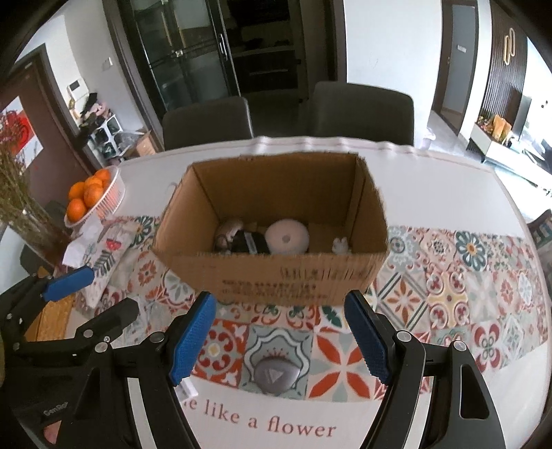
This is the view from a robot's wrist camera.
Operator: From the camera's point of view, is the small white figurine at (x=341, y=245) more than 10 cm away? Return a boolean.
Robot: True
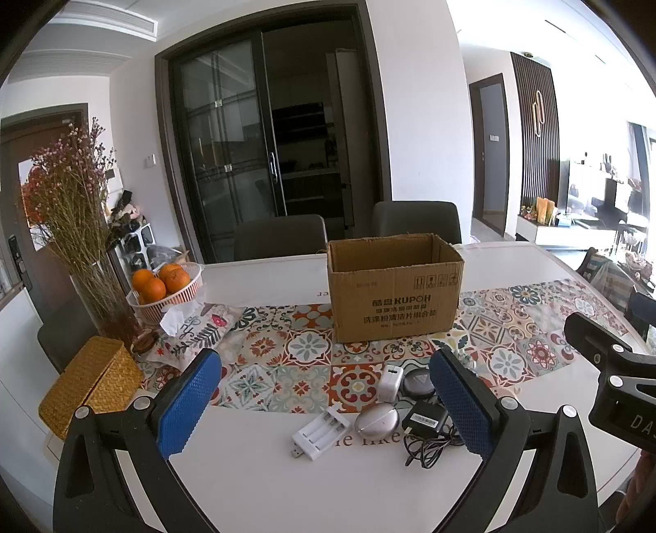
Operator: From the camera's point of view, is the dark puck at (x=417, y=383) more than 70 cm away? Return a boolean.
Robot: False
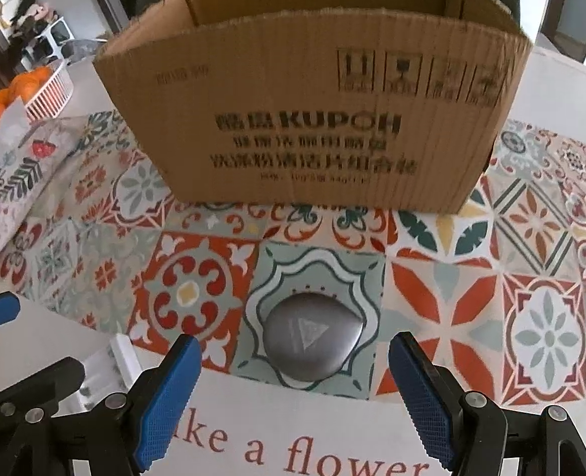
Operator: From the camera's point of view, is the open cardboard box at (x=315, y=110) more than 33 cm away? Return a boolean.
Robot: False
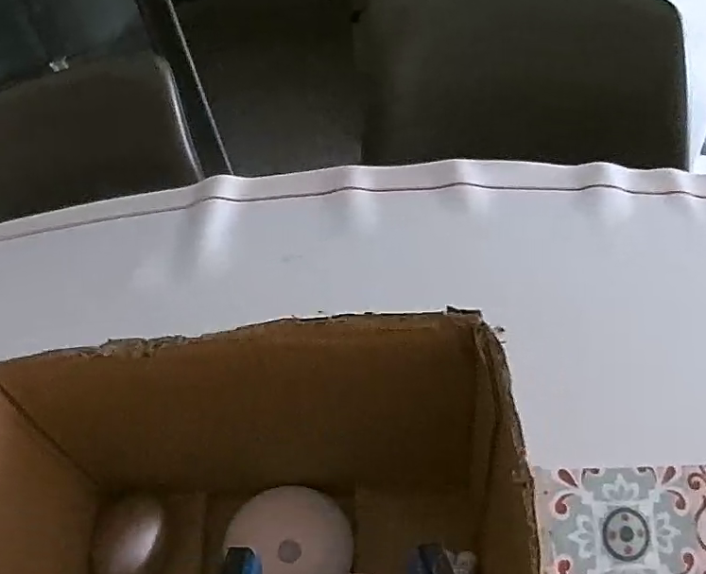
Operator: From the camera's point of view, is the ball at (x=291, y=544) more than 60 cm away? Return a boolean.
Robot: False
